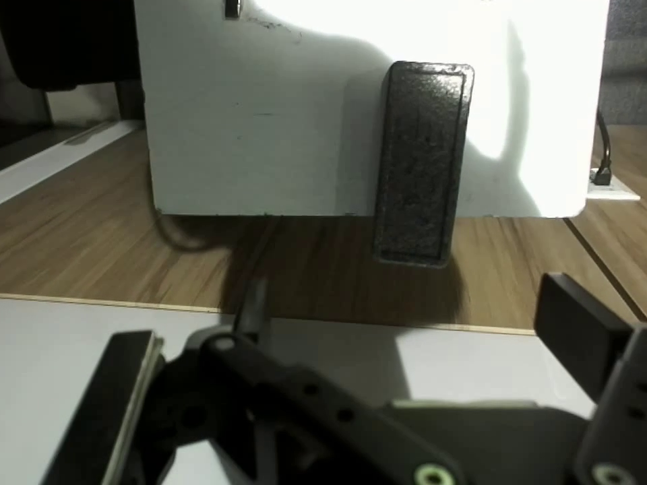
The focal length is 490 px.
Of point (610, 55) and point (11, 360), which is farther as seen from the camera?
point (610, 55)

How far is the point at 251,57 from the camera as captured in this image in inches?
13.13

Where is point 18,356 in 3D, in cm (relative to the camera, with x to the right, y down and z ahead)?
(-30.1, 11.2, 48.5)

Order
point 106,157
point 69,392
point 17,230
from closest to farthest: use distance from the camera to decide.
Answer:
point 69,392
point 17,230
point 106,157

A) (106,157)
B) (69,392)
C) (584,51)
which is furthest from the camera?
(106,157)

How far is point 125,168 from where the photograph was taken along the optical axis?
0.991 metres

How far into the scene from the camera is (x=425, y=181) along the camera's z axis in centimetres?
31.8

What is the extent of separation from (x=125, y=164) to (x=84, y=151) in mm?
154

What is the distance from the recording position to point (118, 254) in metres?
0.670

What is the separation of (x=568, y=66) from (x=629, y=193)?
2.070 feet

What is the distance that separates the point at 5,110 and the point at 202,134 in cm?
122.3

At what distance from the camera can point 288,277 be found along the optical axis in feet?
2.014

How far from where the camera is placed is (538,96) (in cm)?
31.5

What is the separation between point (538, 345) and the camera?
0.494 metres

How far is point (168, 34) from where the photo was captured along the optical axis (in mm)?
338

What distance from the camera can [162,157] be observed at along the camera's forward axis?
1.203 ft

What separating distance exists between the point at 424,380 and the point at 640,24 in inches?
12.78

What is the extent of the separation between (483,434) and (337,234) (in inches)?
25.07

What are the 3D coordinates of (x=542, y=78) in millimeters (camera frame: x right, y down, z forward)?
(136, -103, 311)

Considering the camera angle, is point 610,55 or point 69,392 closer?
point 69,392

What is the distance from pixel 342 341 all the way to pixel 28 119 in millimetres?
1243

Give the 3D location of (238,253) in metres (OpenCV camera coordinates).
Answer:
(-0.116, 0.015, 0.672)

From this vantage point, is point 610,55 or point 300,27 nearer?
point 300,27
